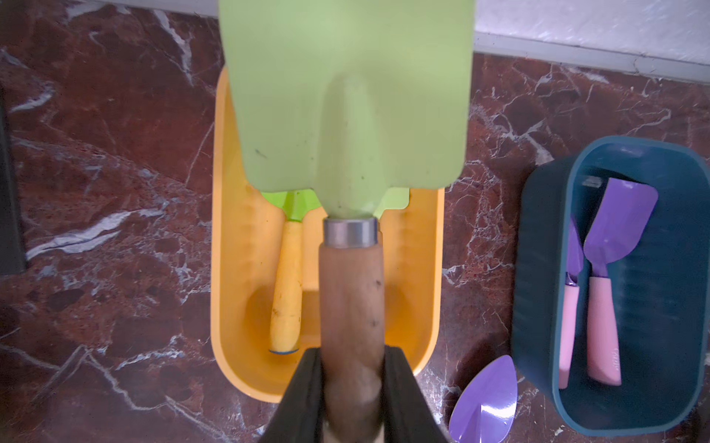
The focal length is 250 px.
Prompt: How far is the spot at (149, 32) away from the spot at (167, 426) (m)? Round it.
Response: About 0.33 m, straight-line.

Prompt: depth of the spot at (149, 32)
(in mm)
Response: It's 218 mm away.

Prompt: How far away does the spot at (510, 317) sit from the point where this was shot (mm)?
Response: I'd estimate 276 mm.

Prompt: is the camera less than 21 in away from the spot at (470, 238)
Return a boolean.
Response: True

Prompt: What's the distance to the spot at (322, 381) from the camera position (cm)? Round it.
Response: It's 8 cm away.

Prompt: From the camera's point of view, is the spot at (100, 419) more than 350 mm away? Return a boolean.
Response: False

